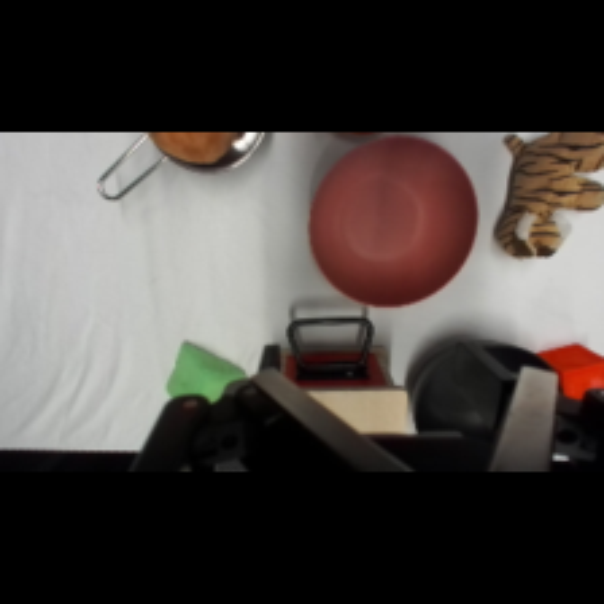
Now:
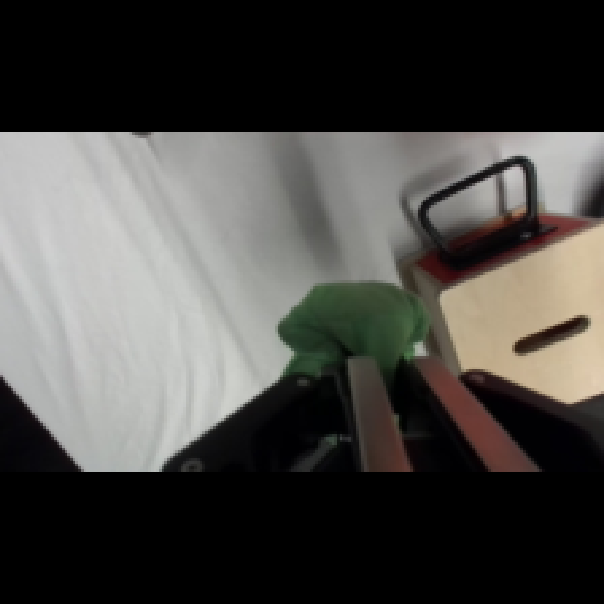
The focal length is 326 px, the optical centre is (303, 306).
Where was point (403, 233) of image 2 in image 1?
[282, 332]
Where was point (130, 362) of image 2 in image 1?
[40, 342]
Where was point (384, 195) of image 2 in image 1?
[279, 300]
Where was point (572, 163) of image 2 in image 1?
[415, 332]
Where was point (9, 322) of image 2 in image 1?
out of view
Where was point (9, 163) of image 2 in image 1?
[6, 164]
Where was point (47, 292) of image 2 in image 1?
out of view
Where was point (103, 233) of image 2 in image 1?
[59, 241]
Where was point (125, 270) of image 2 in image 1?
[64, 274]
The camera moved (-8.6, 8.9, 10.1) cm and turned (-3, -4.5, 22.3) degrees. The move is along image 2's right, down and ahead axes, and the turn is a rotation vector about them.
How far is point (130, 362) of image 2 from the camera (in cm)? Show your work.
In image 1: (40, 342)
Lens distortion: small
Without the rotation = (40, 342) rotated by (3, 4.5, -22.3) degrees = (109, 410)
Disparity in y = 410 - 362 = 48 px
Pixels from centre = 410 - 306 = 104 px
Depth = (focal length · move down - pixels from centre · move ahead) / disparity = (326 · 8.9 - 104 · 10.1) / 48 = (2901.4 - 1050.4) / 48 = 1851 / 48 = 38.6 cm
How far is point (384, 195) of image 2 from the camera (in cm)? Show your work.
In image 1: (279, 300)
Lens distortion: small
Without the rotation = (279, 300) rotated by (3, 4.5, -22.3) degrees = (300, 288)
Disparity in y = 288 - 195 = 93 px
Pixels from centre = 288 - 306 = -18 px
Depth = (focal length · move down - pixels from centre · move ahead) / disparity = (326 · 8.9 - (-18) · 10.1) / 93 = (2901.4 - (-181.8)) / 93 = 3083.2 / 93 = 33.2 cm
